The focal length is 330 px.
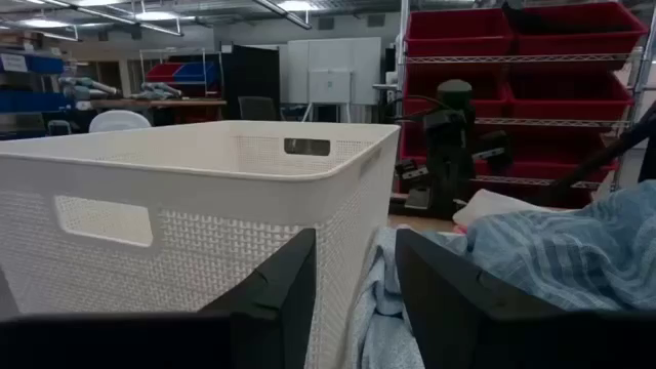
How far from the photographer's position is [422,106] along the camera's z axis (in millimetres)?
1959

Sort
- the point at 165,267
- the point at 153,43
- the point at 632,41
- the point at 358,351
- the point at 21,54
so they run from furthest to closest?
1. the point at 153,43
2. the point at 21,54
3. the point at 632,41
4. the point at 358,351
5. the point at 165,267

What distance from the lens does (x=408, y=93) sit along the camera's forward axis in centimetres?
205.3

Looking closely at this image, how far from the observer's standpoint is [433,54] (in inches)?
73.61

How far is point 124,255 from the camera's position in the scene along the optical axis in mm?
210

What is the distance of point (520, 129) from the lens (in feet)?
6.339

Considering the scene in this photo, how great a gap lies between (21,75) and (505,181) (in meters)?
5.754

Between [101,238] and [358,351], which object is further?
[358,351]

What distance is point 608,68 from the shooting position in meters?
1.734

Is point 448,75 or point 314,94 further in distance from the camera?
point 314,94

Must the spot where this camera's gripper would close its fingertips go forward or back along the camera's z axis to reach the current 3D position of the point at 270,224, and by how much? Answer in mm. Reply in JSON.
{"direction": "forward", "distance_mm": 59}

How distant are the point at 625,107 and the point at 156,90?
12.412ft

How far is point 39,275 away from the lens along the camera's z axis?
9.80 inches

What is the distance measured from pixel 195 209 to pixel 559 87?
7.419 feet

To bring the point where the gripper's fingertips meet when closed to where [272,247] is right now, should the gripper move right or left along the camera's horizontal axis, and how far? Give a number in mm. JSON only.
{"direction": "left", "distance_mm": 41}

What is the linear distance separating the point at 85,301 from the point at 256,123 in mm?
374

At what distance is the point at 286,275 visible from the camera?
0.072m

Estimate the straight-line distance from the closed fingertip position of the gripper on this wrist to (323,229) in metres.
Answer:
0.066

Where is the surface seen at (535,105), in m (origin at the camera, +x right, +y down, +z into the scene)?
(1.113, -0.447, 1.785)

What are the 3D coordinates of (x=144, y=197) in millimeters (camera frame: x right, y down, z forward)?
(-105, 6, 186)

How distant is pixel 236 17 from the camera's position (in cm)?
531.2

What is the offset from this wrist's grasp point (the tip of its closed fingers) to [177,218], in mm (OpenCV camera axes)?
(-95, -2, 75)

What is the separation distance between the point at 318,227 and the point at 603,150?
70.7cm

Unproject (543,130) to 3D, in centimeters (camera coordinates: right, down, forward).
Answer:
(122.6, -32.6, 189.0)

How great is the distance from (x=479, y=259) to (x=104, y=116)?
2.635 m

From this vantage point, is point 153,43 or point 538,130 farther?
point 153,43

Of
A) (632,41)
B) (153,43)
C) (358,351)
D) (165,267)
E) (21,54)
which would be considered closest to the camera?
(165,267)
